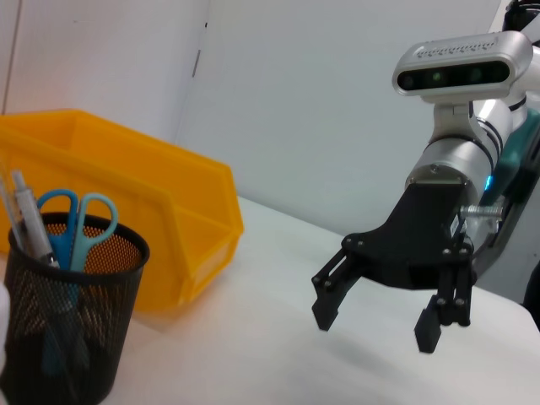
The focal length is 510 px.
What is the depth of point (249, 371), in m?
0.415
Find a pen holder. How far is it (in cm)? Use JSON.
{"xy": [70, 316], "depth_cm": 30.0}
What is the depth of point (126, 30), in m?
0.607
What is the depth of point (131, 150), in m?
0.538
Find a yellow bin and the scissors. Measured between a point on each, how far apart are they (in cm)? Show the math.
Yellow bin: pixel (186, 189), depth ≈ 53.1 cm
Scissors: pixel (72, 246), depth ≈ 33.3 cm
Gap across the image ≈ 6.1 cm
Depth gap = 53.1 − 33.3 = 19.8 cm
Distance = √(gap across the image² + depth gap²) = √(6.1² + 19.8²) = 20.7 cm
